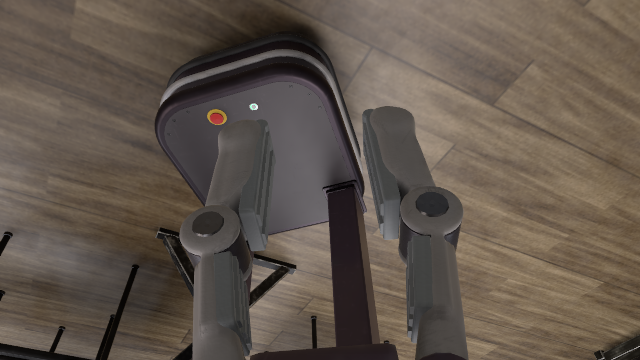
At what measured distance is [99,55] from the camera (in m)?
1.296

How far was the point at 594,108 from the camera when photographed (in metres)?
1.476

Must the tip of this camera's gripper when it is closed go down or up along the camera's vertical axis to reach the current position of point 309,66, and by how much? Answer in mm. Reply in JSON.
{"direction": "up", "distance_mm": 275}

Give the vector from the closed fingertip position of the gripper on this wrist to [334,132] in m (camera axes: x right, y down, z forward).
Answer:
(0.038, -0.118, 1.053)

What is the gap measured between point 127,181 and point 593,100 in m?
1.606

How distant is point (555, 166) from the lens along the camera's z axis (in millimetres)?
1652

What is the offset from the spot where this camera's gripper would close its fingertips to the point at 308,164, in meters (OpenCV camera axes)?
(-0.031, -0.038, 1.126)

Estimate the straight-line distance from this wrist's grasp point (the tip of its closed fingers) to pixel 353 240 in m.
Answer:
1.049

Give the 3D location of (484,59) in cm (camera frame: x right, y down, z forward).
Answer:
(48.7, -35.6, 134.1)

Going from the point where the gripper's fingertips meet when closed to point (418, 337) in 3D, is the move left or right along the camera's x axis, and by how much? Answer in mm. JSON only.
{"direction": "right", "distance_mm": 18}

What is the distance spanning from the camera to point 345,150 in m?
1.218

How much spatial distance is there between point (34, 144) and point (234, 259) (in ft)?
5.592

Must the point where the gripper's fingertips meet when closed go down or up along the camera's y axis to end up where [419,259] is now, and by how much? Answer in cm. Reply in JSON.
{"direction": "down", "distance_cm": 2.0}

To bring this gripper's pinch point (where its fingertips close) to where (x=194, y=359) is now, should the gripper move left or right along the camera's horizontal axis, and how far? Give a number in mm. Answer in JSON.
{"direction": "left", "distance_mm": 22}

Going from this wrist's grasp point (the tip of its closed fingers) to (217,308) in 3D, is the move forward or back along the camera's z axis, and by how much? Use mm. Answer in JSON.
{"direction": "back", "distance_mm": 38}

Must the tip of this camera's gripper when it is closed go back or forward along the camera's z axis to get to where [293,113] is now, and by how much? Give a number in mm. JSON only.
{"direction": "forward", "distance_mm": 1007}

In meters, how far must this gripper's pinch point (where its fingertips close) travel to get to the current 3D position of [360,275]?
0.987

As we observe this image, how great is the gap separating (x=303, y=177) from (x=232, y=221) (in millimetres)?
1184

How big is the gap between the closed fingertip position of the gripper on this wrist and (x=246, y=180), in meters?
0.023

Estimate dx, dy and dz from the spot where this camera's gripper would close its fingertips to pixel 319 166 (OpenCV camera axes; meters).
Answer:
(-0.001, -0.032, 1.132)
